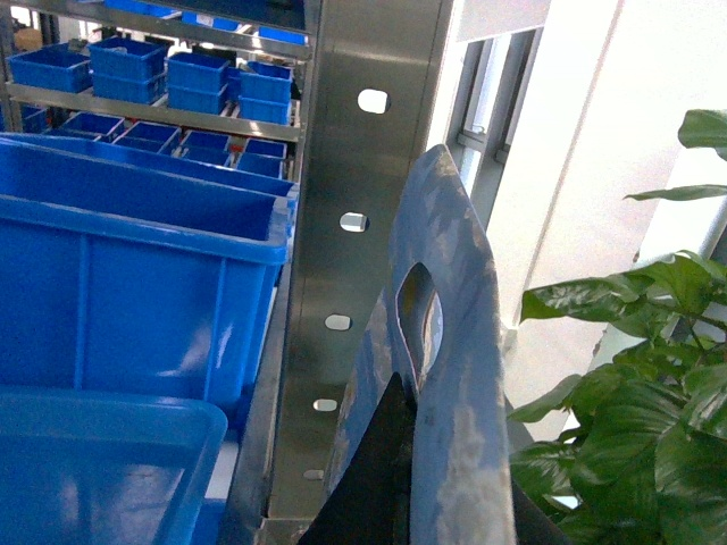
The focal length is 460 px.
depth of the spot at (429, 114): 20.1 cm
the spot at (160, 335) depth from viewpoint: 36.8 cm
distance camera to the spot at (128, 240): 33.8 cm
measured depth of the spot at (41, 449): 33.9 cm
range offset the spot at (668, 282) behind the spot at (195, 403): 50.5 cm
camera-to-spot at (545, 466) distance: 96.8 cm
